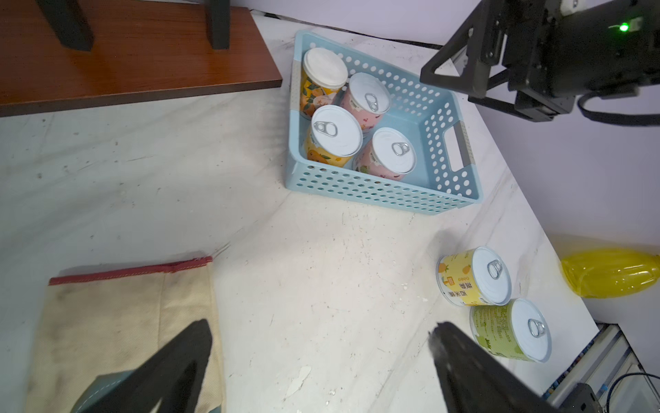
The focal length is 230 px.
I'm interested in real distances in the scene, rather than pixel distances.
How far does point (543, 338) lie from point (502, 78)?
334 millimetres

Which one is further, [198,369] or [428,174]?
[428,174]

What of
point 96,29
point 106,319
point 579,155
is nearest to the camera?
point 106,319

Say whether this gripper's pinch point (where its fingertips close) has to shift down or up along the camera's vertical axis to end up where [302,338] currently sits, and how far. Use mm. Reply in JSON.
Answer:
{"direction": "down", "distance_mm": 93}

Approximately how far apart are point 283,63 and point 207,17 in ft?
0.412

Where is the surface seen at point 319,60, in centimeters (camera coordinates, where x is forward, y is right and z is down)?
(32.5, -0.7, -18.7)

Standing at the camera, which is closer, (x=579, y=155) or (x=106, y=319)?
(x=106, y=319)

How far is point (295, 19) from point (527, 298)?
26.14 inches

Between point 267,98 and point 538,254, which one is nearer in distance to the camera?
point 267,98

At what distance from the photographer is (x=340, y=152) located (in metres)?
0.303

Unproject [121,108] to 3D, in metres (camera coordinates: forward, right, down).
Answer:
(0.281, -0.246, -0.108)

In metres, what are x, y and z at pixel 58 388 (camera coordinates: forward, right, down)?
(0.178, -0.205, 0.134)

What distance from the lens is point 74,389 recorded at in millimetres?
181

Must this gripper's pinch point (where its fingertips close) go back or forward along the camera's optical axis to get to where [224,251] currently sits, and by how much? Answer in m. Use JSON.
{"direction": "forward", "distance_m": 0.172}

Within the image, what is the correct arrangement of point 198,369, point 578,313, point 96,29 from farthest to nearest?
1. point 578,313
2. point 96,29
3. point 198,369

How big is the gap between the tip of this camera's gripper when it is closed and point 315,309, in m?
0.198

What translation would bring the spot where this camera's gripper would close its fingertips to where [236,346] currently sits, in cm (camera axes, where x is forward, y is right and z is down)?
(14.3, -9.1, 8.6)

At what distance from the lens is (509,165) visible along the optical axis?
612mm

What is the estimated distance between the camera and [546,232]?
56.3cm

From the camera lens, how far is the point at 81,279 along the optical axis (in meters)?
0.204

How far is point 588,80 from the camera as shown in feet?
0.564

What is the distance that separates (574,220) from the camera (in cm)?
52.0

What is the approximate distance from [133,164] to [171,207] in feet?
0.208

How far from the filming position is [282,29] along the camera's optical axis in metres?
0.438

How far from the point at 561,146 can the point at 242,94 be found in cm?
69.0

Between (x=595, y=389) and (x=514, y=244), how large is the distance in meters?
0.250

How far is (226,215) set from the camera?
0.281 m
